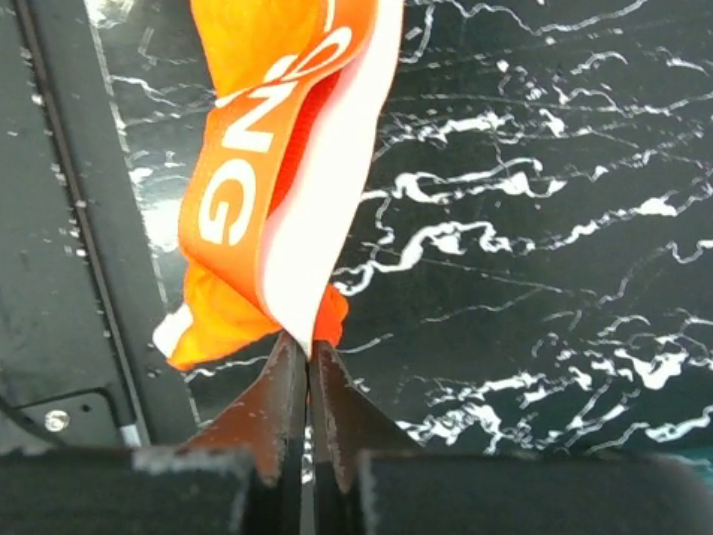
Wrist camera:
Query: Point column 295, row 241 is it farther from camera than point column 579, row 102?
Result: Nope
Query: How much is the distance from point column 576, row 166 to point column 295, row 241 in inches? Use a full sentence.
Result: A string stretched from point column 576, row 166 to point column 295, row 241 would measure 14 inches.
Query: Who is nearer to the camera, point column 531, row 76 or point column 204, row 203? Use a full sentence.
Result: Of point column 531, row 76 and point column 204, row 203, the shallower in depth is point column 204, row 203.
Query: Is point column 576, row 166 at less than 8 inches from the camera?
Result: Nope
